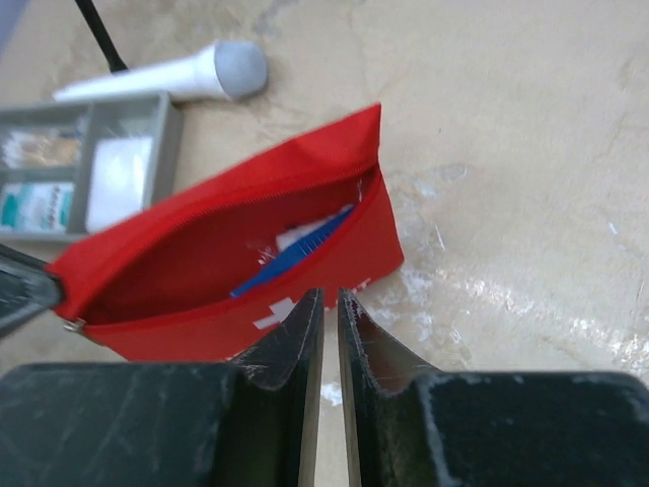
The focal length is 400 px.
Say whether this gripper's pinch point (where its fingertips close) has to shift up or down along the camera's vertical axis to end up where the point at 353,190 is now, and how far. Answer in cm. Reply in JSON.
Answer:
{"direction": "up", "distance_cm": 4.9}

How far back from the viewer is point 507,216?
288 mm

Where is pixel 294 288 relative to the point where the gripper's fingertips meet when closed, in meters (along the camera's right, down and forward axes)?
(-0.018, 0.002, 0.058)

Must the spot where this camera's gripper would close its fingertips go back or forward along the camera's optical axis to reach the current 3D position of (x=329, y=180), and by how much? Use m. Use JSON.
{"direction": "forward", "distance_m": 0.039}

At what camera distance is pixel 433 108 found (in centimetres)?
32.0

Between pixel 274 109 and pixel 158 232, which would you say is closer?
pixel 158 232

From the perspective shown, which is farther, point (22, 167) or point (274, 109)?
point (22, 167)

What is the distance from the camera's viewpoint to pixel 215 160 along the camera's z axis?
1.205ft

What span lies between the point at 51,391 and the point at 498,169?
310 millimetres

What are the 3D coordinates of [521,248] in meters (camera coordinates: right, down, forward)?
(0.134, -0.001, 0.281)

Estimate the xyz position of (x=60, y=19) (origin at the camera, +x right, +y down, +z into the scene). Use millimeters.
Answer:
(-326, -275, 472)

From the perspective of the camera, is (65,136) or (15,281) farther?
(65,136)

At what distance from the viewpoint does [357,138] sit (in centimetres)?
19.5

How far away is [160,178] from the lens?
352mm

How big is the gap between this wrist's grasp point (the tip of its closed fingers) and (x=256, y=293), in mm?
60

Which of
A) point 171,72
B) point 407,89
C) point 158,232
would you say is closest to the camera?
point 158,232

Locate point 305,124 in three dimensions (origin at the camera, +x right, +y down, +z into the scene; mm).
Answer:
(-24, -110, 349)

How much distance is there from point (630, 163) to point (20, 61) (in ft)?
2.10

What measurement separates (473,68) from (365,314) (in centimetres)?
28.1

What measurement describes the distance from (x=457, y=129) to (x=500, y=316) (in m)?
0.15

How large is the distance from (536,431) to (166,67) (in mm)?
409

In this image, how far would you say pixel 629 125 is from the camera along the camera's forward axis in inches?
10.93

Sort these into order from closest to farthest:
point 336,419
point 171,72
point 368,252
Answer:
point 368,252
point 336,419
point 171,72

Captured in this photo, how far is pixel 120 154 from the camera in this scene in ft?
1.20

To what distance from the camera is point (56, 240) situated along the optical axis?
36.2 cm

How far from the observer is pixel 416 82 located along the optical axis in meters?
0.33

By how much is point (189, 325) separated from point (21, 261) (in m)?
0.08
